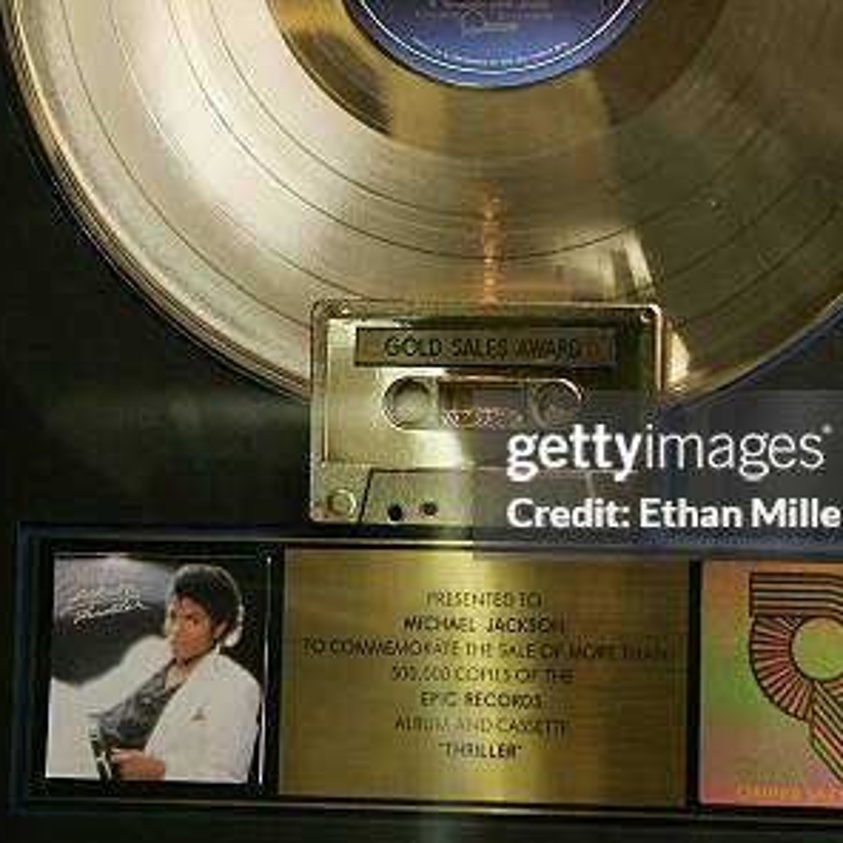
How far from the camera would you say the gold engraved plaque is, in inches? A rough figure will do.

About 39 inches

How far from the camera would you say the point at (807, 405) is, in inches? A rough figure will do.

About 39 inches

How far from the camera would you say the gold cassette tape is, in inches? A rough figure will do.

About 39 inches

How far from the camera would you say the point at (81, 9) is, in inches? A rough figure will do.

About 39 inches

